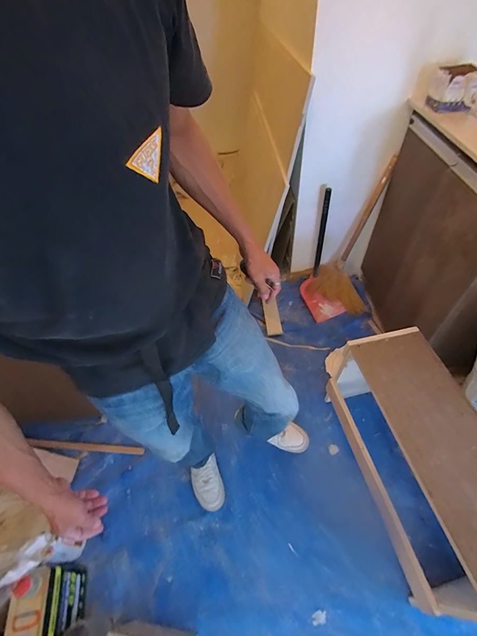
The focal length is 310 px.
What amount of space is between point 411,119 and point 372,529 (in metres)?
1.44

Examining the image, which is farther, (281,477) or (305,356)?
(305,356)

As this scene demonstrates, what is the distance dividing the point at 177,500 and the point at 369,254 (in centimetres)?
140.0

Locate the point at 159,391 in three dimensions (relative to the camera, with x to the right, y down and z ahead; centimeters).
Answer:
(-13.6, 12.7, 54.4)

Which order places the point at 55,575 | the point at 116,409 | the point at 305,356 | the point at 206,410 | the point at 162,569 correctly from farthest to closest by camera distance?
the point at 305,356, the point at 206,410, the point at 162,569, the point at 55,575, the point at 116,409

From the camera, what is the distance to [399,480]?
1161mm

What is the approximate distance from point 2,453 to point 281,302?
4.487 ft

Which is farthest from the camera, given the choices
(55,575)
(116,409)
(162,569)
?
(162,569)

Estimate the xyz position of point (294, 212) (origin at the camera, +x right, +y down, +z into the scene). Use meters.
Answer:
(0.270, -0.500, 1.464)

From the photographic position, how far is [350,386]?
134.9cm

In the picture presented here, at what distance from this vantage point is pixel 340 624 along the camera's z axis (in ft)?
3.03

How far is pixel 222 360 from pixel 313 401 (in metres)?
0.90

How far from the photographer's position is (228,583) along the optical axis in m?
0.98

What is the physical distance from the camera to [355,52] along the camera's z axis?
1236mm

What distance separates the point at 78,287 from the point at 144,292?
87 mm

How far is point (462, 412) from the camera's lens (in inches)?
33.57

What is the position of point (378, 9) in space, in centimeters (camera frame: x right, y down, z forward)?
(51.8, -114.3, 112.2)

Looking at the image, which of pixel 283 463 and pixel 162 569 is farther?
pixel 283 463

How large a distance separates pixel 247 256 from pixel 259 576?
101.2cm

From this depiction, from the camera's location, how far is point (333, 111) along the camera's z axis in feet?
4.54

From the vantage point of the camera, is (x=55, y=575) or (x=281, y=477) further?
(x=281, y=477)

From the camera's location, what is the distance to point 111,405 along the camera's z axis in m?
0.54

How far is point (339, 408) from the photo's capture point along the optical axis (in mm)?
1144
